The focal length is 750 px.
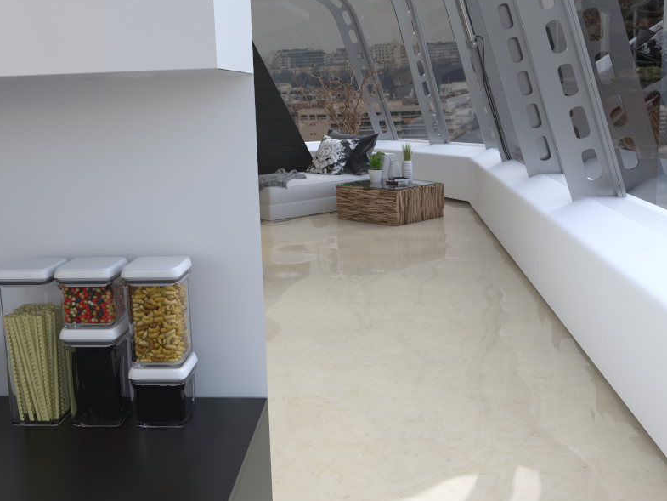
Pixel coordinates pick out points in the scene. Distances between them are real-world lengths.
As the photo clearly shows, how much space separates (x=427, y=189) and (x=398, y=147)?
2.72 metres

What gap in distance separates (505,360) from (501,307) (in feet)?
3.45

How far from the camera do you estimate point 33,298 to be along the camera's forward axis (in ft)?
4.64

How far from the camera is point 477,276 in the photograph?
6.13 metres

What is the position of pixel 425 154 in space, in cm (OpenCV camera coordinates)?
(129, -135, 1060)

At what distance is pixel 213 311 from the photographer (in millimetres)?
1567

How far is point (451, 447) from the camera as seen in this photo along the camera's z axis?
321cm

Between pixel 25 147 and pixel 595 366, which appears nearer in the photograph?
pixel 25 147

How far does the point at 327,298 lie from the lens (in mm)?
5559

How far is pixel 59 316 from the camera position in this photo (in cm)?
147

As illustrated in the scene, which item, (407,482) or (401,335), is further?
(401,335)

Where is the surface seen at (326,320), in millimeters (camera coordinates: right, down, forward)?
(-46, 462, 5038)

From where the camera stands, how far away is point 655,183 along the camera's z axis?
4.34 meters

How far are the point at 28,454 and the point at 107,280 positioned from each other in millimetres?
338

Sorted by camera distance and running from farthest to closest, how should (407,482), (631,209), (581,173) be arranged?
(581,173)
(631,209)
(407,482)

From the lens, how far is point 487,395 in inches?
148

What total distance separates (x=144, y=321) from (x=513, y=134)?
716cm

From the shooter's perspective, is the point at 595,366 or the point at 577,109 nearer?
the point at 595,366

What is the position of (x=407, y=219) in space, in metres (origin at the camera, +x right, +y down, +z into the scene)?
(0.84, -0.36, 8.57)

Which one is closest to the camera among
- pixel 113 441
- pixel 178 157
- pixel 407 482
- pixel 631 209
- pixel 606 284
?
pixel 113 441

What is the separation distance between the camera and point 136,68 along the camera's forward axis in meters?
1.14

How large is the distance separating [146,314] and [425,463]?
197 centimetres

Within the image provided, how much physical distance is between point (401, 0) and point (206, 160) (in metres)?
9.64
